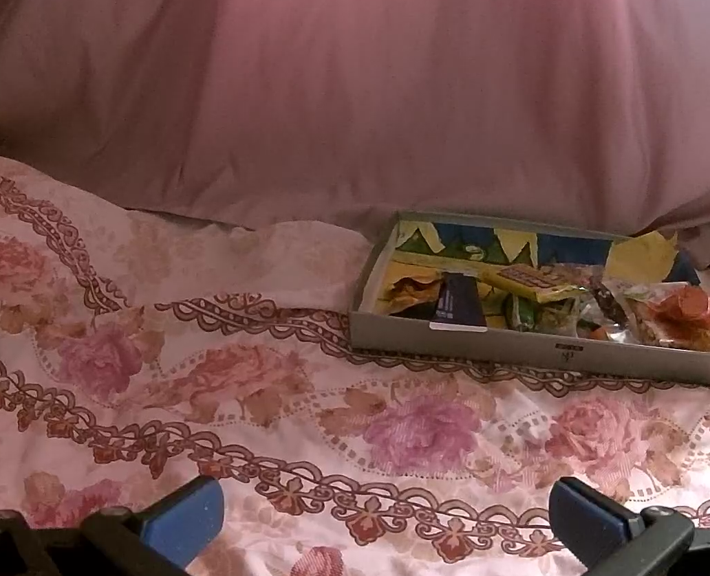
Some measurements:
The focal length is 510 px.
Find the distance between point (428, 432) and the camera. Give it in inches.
Roughly 13.4 inches
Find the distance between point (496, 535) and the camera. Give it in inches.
Roughly 9.8 inches
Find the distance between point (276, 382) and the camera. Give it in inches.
Roughly 15.2 inches
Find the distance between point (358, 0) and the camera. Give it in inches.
Roughly 26.0 inches
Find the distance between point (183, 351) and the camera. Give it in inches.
Roughly 16.8 inches
